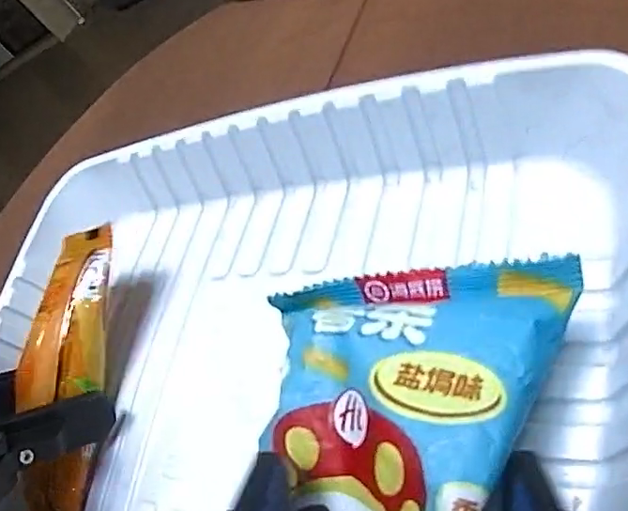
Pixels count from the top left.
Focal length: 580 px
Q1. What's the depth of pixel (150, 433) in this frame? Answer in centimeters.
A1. 19.9

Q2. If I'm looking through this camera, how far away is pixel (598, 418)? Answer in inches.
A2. 4.8

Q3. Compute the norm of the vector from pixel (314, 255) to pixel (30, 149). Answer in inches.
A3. 85.2

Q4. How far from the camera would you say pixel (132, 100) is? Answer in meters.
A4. 0.349

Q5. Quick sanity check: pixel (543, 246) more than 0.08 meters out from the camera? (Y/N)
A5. Y

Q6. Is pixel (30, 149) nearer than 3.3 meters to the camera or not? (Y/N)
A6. Y

